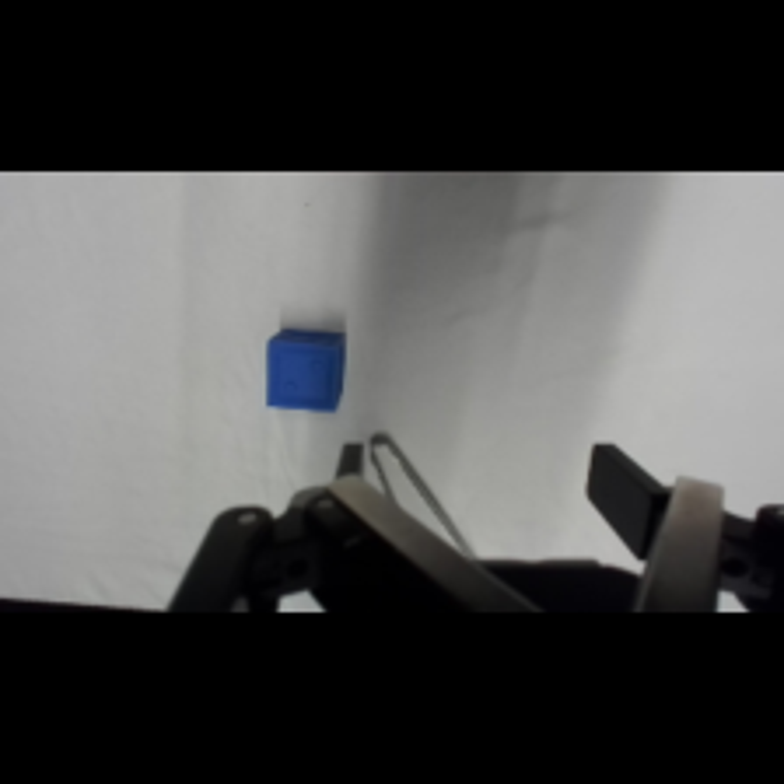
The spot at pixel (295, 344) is 0.046 meters above the table.
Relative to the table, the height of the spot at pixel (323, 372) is 0.047 meters.
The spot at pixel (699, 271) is 0.000 meters above the table.
